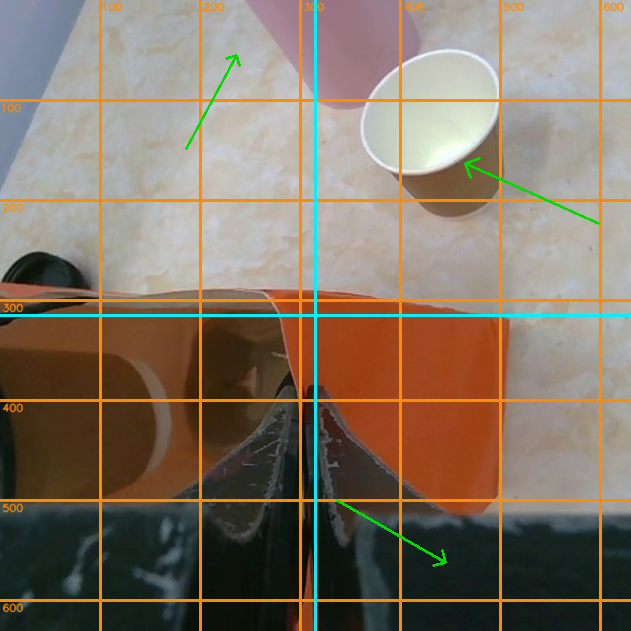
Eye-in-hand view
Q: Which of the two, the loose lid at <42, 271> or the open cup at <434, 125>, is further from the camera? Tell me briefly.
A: The loose lid is the farther one.
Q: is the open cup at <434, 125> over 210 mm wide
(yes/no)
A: no
